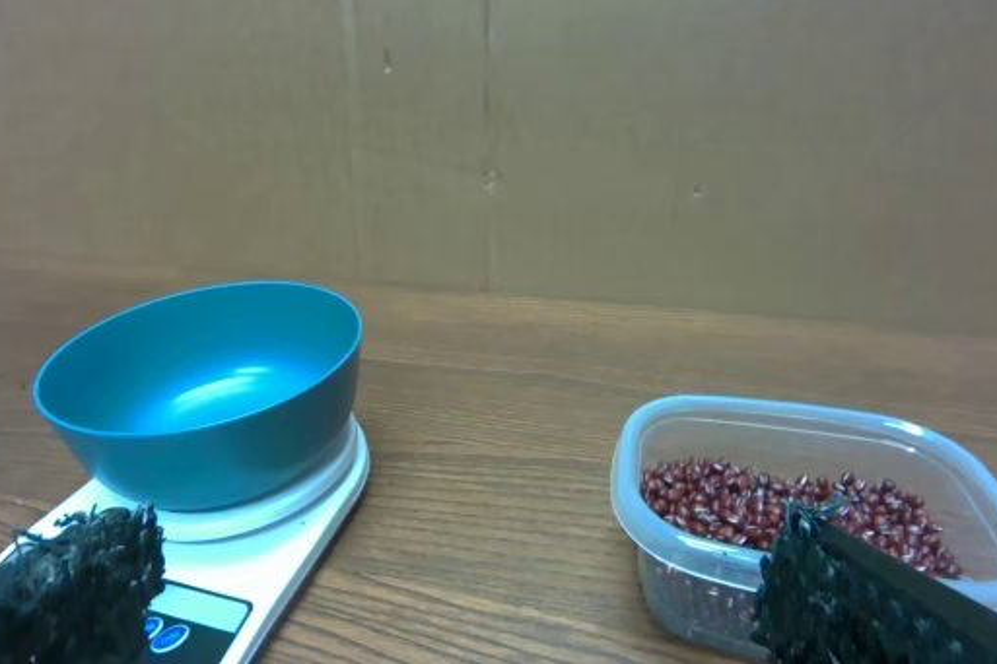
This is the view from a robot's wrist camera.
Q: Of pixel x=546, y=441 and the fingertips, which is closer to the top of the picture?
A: pixel x=546, y=441
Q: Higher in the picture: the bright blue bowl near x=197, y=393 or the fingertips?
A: the bright blue bowl near x=197, y=393
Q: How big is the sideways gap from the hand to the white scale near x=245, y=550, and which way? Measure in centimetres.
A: 11.3 to the left
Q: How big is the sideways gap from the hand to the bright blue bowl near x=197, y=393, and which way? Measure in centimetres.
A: 17.7 to the left
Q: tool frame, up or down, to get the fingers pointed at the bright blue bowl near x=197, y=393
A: down
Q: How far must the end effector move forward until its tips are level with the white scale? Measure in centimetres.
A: 16.1
